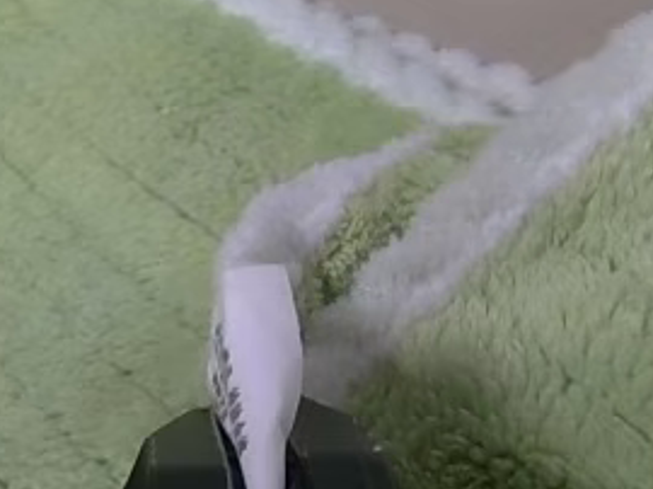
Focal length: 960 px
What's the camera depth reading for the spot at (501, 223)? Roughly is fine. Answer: 11 cm
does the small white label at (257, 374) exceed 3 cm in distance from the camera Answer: Yes
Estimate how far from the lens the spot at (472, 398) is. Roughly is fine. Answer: 10 cm
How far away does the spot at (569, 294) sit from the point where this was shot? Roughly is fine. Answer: 11 cm
